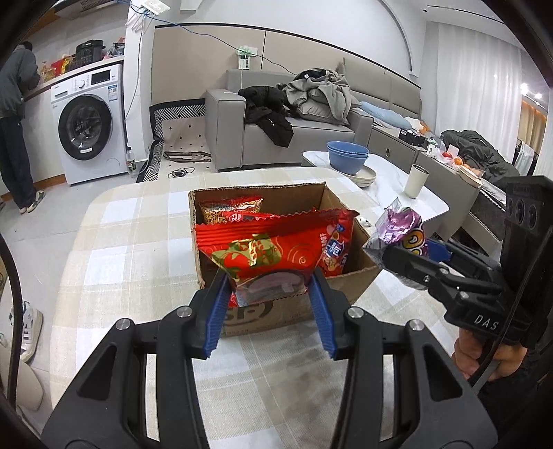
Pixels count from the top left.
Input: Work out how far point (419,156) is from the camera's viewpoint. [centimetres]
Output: 156.9 centimetres, roughly.
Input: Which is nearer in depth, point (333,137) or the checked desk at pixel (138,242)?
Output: The closer one is the checked desk at pixel (138,242).
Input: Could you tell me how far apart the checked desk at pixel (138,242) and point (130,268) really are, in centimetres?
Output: 8.0 centimetres
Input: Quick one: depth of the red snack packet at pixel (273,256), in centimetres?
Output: Close to 9.9 centimetres.
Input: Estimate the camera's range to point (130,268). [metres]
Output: I'd estimate 0.387 metres.
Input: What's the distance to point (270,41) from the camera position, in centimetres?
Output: The camera is 209.2 centimetres from point (270,41).
